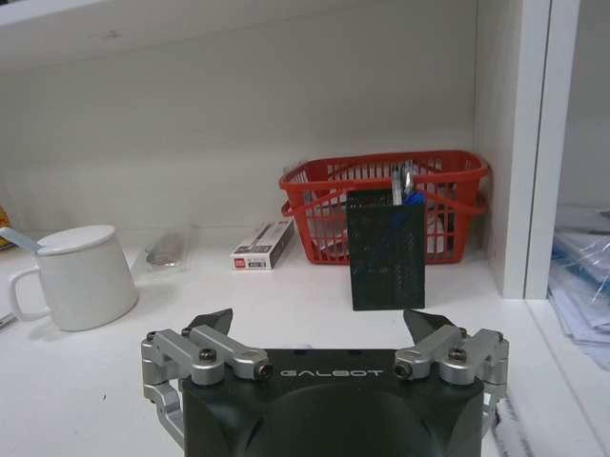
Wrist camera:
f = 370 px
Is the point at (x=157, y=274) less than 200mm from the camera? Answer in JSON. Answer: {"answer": false}
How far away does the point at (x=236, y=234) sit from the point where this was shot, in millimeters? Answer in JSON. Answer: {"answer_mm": 659}
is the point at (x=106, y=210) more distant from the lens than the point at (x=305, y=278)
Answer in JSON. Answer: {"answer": true}
